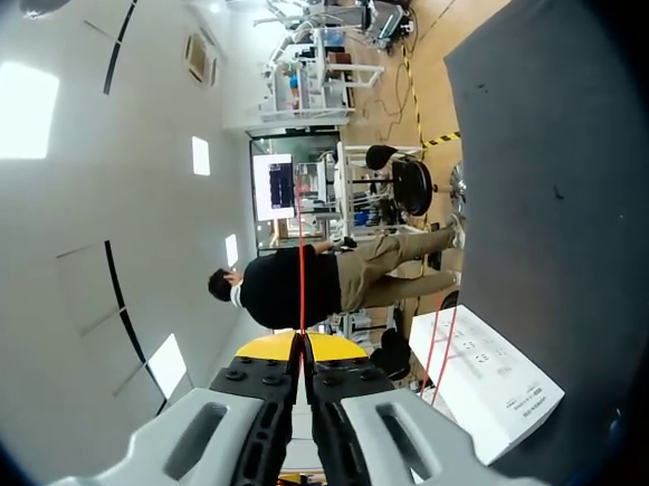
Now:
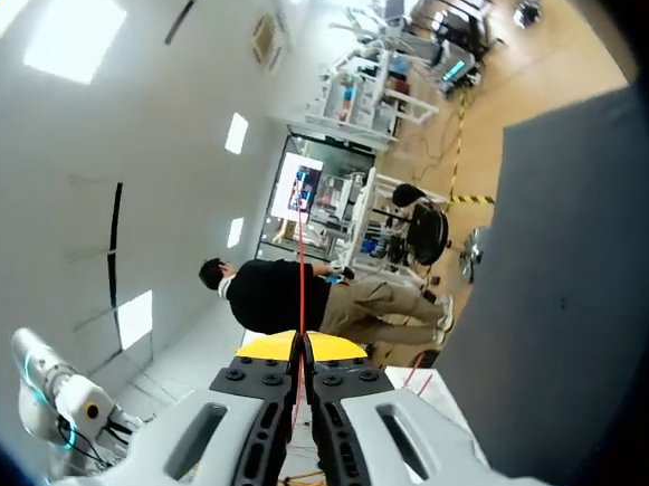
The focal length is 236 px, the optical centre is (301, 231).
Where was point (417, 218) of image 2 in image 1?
[397, 175]
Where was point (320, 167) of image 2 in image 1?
[288, 159]
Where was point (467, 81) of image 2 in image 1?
[402, 31]
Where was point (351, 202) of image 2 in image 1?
[330, 182]
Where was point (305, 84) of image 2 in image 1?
[250, 86]
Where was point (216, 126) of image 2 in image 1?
[178, 157]
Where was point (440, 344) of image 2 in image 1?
[461, 284]
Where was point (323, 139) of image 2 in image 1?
[284, 132]
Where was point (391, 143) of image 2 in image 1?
[350, 114]
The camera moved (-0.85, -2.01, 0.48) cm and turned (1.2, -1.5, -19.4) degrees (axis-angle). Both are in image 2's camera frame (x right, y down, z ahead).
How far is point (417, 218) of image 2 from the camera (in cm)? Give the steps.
Same point in image 1: (397, 175)
Lens distortion: too large to triangulate
Estimated depth ≈ 219.8 cm
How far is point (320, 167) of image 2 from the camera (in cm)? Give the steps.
Same point in image 1: (288, 159)
Lens distortion: small
Corrected for the turn = (288, 159) rotated by (-1.2, 1.5, 19.4) degrees = (318, 165)
Shift in x = 318 − 320 = -2 px, too small to triangulate
Estimated depth ≈ 210.4 cm
